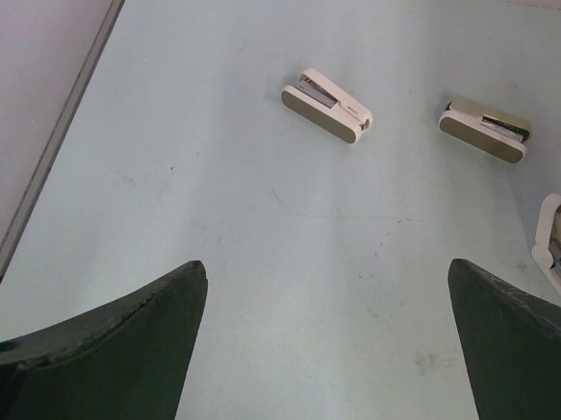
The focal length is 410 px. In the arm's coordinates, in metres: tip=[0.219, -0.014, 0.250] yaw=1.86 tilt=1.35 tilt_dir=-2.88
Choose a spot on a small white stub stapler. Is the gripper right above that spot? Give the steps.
Small white stub stapler: pixel (315, 97)
Spot straight below the gripper: (305, 360)
Gap right in the picture ≈ 0.003 m
Gap up in the picture ≈ 0.283 m
Picture right, in the arm's axes = (cos(yaw), sin(yaw)) = (cos(1.86), sin(1.86)) = (-0.285, 0.958)
Picture up, in the arm's axes = (-sin(yaw), cos(yaw)) = (-0.958, -0.285)
Move = gap right × picture right + gap up × picture up = 0.003 × (-0.285, 0.958) + 0.283 × (-0.958, -0.285) = (-0.272, -0.078) m
Goal = tip + move = (0.219, -0.014) + (-0.272, -0.078) = (-0.053, -0.092) m
Distance to move = √((-0.272)² + (-0.078)²) = 0.283 m
Lined up (within 0.02 m)? 0.283 ≥ 0.02, so no
